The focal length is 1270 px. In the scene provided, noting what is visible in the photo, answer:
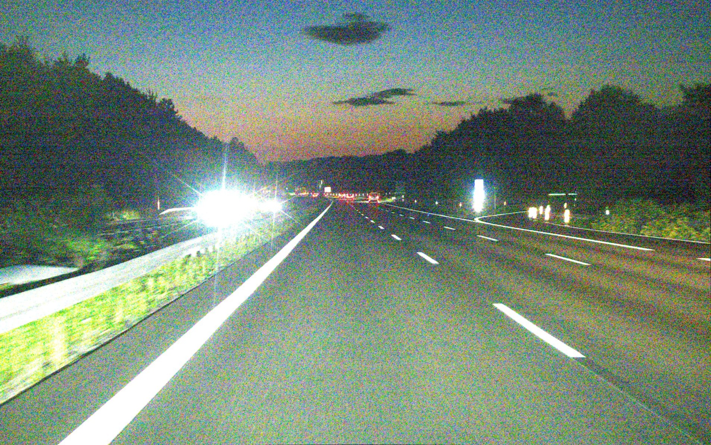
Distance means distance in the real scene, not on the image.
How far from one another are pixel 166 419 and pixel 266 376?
2.42 metres

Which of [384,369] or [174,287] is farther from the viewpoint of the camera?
[174,287]

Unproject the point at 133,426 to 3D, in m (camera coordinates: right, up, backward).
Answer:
(-1.50, -1.42, -8.70)

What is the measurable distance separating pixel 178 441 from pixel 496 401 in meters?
2.88

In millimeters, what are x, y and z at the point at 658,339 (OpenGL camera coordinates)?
(3479, -1379, -14468)

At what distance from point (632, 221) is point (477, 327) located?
166 ft

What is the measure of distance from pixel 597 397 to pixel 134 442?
12.8 ft

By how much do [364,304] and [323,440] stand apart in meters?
10.7

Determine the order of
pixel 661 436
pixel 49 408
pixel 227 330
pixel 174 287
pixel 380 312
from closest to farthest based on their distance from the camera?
pixel 661 436 < pixel 49 408 < pixel 227 330 < pixel 380 312 < pixel 174 287

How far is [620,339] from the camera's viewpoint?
14473mm

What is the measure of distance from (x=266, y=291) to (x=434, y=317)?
4773 mm

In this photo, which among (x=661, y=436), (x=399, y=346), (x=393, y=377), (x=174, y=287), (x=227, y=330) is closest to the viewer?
(x=661, y=436)

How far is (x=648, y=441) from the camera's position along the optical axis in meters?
8.29

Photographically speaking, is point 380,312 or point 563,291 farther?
point 563,291

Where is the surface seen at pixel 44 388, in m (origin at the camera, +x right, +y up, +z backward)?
(-2.63, -1.44, -10.81)

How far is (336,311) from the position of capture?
18020 mm

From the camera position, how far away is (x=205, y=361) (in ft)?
40.0

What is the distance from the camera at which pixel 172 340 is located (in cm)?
1396

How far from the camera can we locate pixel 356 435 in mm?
8386

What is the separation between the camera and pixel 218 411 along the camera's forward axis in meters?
9.38

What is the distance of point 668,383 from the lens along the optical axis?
10.9 m

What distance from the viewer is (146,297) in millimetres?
17666

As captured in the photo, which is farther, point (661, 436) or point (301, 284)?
point (301, 284)
